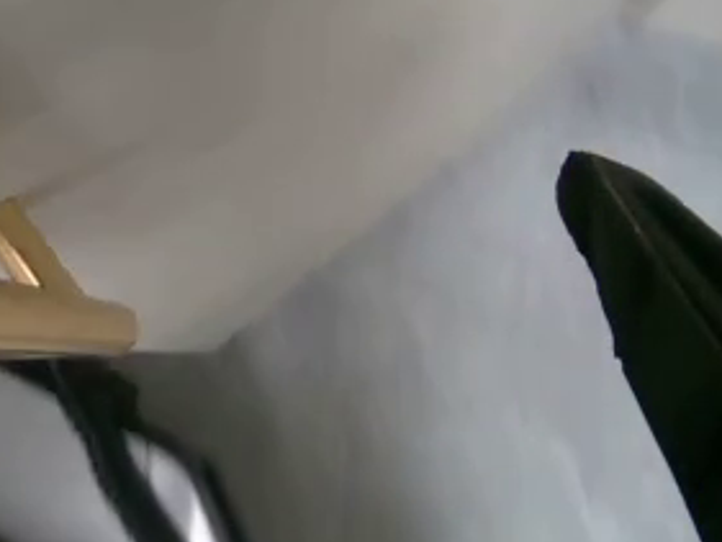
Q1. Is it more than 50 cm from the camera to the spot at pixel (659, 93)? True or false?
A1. true

